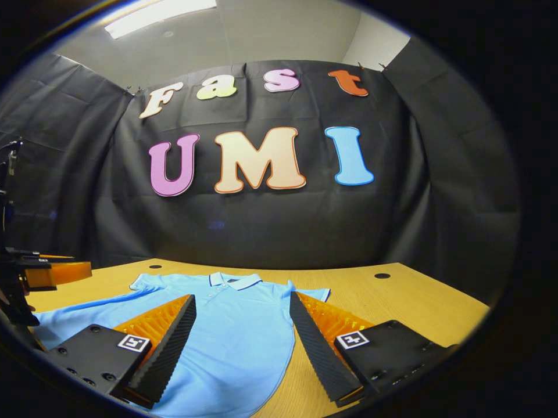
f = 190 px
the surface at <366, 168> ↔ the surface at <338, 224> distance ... 0.283 m.
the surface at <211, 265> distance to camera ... 0.728 m.
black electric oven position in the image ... Black electric oven not found.
